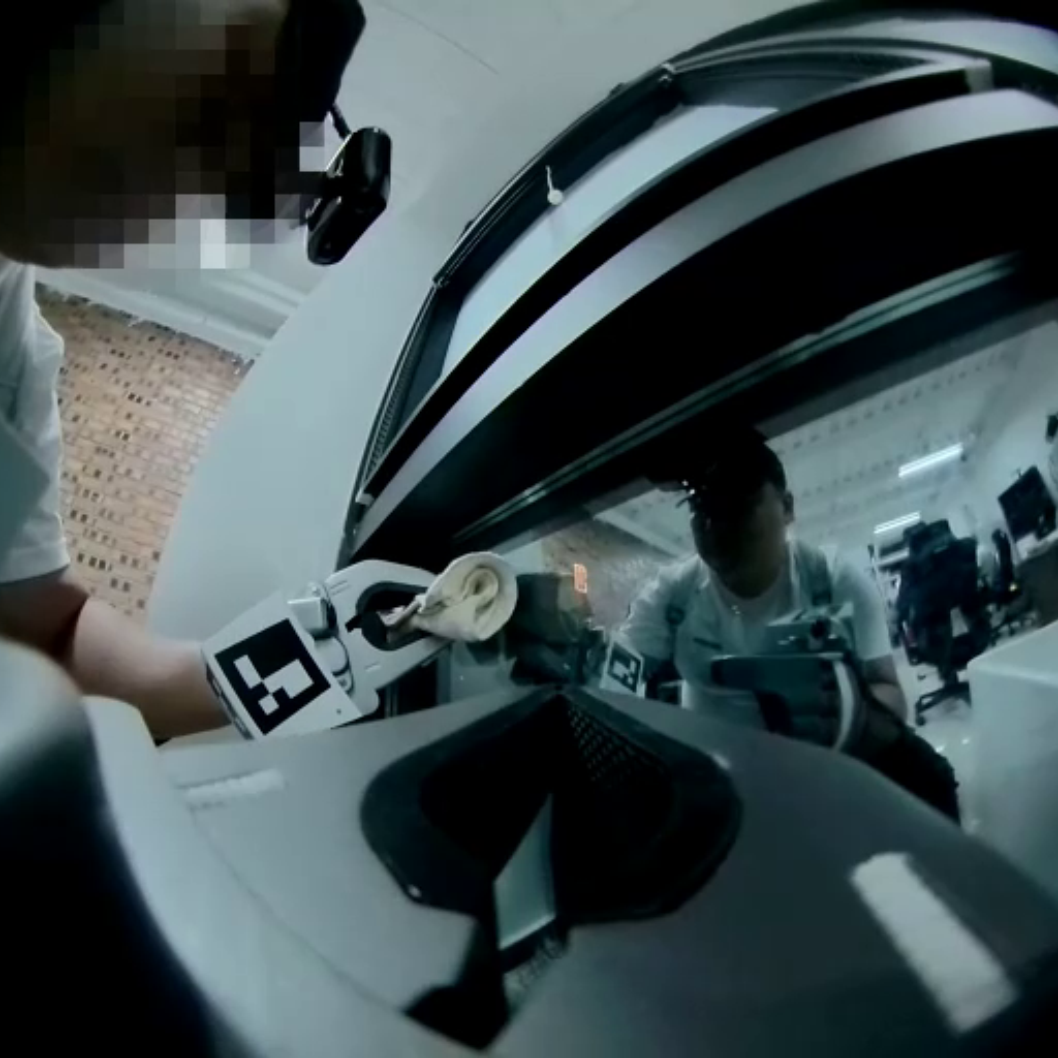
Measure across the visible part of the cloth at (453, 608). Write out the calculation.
Real size ≈ 5.7 cm
Opposite edges: (434, 582), (479, 644)
Apparent size = √((479 − 434)² + (644 − 582)²) = 77 px
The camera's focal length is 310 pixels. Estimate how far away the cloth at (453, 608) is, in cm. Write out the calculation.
Distance = focal length × real size ÷ apparent size = 310 × 5.7 ÷ 77 = 22.9 cm
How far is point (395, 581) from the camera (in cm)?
24.1
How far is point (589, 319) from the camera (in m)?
0.159
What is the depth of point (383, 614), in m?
0.229
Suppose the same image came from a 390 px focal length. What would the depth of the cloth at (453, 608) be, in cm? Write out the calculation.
Distance = focal length × real size ÷ apparent size = 390 × 5.7 ÷ 77 = 28.9 cm
